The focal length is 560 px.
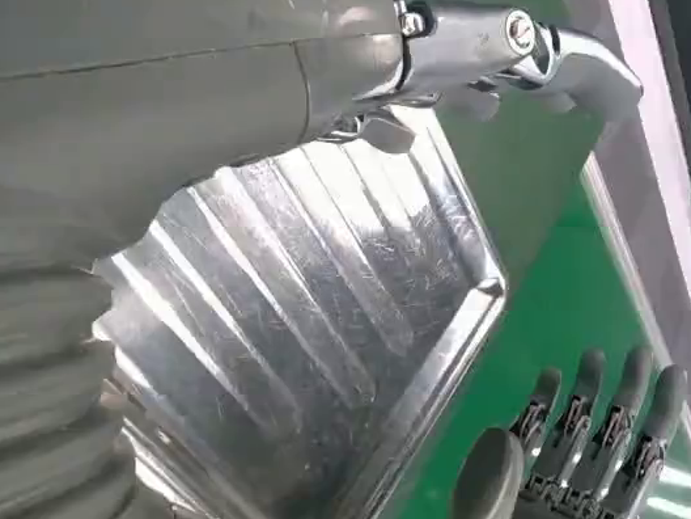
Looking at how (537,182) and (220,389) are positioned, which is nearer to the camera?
(220,389)

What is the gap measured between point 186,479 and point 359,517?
3.49 inches

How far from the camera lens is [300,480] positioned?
26.2cm

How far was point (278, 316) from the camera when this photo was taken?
0.866 feet

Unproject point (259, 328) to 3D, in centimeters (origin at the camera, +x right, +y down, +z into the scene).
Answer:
(-3.7, 3.1, 25.6)

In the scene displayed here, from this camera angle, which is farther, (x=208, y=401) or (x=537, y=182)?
(x=537, y=182)

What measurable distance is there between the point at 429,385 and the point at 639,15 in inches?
89.85

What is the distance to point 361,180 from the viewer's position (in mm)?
306

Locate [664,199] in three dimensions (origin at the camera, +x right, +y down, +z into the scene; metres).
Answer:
(1.362, -0.257, 2.253)

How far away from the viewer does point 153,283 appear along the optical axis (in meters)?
0.225

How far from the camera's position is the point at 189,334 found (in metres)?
0.233

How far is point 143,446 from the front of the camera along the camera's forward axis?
21.3 centimetres

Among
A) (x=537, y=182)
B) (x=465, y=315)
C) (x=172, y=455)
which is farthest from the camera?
(x=537, y=182)

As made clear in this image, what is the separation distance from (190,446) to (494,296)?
21.0cm

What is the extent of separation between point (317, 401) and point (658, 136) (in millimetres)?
2366

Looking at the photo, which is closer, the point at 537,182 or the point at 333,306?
the point at 333,306

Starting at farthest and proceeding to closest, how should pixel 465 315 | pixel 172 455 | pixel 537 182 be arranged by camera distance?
pixel 537 182
pixel 465 315
pixel 172 455

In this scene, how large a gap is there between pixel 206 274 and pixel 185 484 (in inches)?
3.25

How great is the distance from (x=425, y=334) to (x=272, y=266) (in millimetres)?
110

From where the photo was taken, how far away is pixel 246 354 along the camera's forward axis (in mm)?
250

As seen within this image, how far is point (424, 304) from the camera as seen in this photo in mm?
331

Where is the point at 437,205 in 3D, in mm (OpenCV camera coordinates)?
(57, -33, 340)

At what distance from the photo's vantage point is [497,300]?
35.9 cm
